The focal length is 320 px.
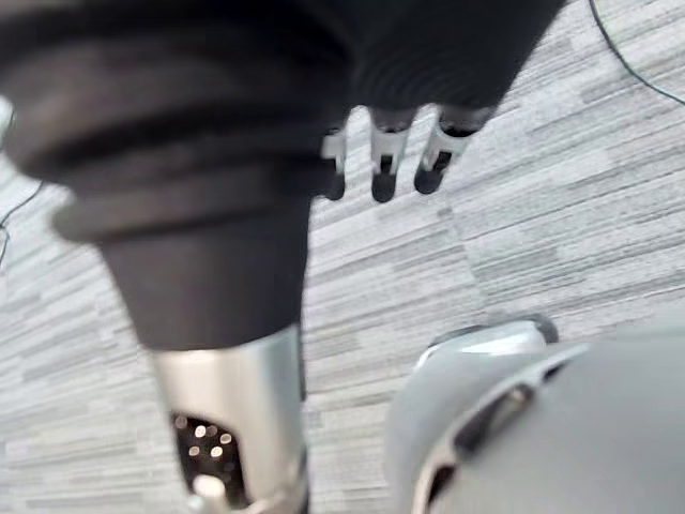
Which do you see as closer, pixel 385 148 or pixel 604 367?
pixel 604 367

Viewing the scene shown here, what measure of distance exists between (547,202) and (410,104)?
0.601 meters

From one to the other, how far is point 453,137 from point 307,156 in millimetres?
96

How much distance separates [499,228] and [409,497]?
1.796 ft

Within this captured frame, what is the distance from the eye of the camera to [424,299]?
62.6 centimetres

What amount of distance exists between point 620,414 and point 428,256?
54.5 centimetres

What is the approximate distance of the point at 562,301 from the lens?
0.553 m

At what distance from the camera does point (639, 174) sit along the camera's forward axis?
522 millimetres

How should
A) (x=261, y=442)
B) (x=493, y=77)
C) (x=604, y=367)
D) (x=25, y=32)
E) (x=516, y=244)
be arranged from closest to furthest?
(x=25, y=32)
(x=261, y=442)
(x=493, y=77)
(x=604, y=367)
(x=516, y=244)

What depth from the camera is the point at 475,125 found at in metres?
0.115

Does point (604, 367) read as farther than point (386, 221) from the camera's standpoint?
No

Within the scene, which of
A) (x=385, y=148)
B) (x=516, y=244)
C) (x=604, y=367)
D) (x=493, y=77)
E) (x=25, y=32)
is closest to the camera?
(x=25, y=32)

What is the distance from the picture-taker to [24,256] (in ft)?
3.093

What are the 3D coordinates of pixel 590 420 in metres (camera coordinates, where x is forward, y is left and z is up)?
(0.101, -0.082, -0.048)

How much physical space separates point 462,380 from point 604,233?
0.531 m

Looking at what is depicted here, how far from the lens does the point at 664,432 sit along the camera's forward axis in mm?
86

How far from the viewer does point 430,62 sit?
0.074 metres

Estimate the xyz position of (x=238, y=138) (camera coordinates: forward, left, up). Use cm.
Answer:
(4.5, 1.3, 1.8)

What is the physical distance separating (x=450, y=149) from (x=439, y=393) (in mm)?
146

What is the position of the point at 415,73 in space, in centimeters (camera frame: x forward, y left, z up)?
(7.7, -2.0, 4.7)

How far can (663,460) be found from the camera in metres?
0.080

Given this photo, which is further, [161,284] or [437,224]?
[437,224]

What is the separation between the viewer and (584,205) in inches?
21.52
